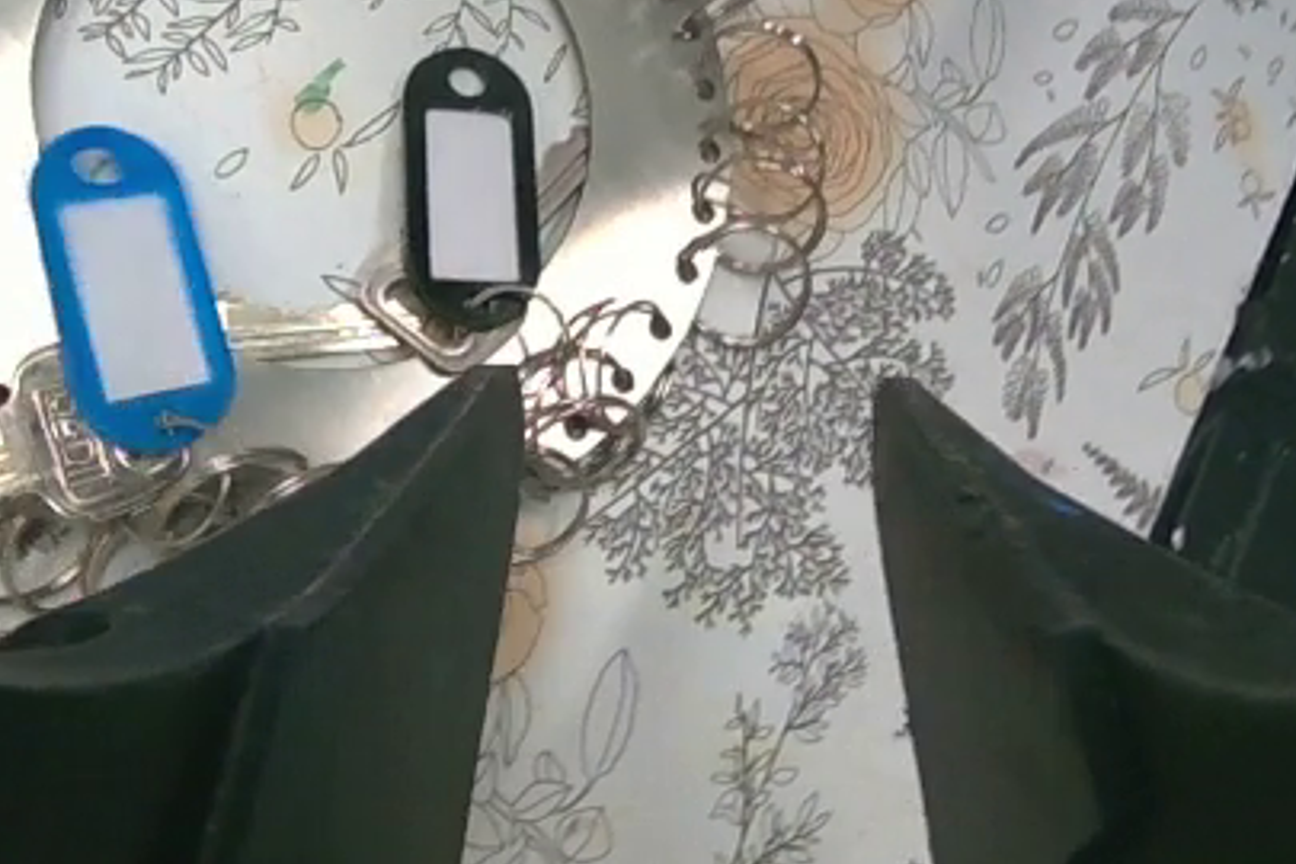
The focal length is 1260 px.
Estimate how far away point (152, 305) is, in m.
0.183
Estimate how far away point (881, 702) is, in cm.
22.6
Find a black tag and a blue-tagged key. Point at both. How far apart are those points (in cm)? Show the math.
Black tag: pixel (468, 148), depth: about 20.9 cm
Blue-tagged key: pixel (148, 372), depth: about 17.9 cm
Gap across the image: about 5.3 cm
Depth gap = 20.9 - 17.9 = 3.0 cm
Total distance = sqrt(gap across the image^2 + depth gap^2) = sqrt(5.3^2 + 3.0^2) = 6.1 cm
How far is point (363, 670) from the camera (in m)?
0.083
